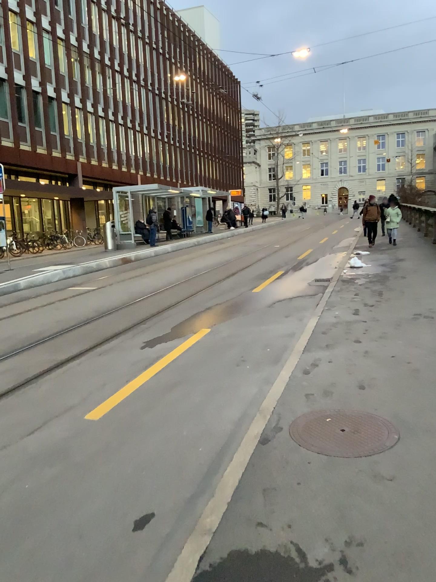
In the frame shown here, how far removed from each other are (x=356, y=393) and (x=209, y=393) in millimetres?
1331

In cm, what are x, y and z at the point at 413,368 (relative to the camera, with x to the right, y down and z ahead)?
(178, 76, 438)

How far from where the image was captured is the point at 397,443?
10.3 feet

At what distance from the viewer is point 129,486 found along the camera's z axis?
3039 millimetres

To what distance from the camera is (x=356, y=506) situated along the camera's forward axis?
2.52 metres

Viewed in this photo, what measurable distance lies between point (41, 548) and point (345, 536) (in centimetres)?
155

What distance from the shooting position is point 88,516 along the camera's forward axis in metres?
2.77

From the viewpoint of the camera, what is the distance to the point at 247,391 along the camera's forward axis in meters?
4.45

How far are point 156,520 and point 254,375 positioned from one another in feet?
7.58

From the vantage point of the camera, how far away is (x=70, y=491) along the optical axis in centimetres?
303

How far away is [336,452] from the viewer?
3.09m

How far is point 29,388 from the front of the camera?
190 inches

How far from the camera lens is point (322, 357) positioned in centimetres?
497

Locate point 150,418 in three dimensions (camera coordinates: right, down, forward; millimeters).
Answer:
(-563, 1120, 4055)

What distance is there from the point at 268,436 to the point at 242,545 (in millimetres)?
1129

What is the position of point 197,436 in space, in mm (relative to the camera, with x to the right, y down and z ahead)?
(-147, 1146, 3654)
